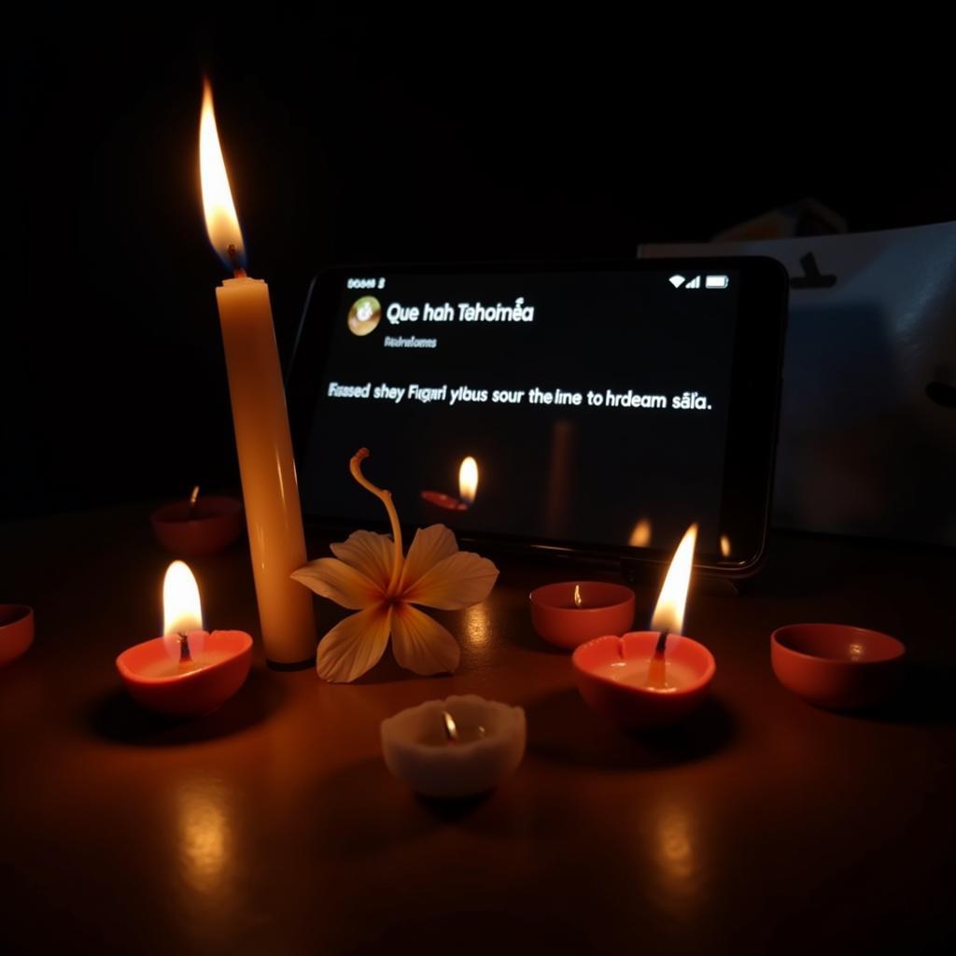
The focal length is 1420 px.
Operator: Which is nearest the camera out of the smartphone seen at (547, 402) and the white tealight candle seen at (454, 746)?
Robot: white tealight candle
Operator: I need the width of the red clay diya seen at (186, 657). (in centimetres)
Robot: 4
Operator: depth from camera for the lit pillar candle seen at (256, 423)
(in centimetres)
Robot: 42
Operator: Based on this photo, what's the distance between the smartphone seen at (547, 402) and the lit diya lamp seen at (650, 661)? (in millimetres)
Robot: 155
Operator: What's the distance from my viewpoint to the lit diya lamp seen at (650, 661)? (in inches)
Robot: 16
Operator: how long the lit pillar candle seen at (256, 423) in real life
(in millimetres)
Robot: 171
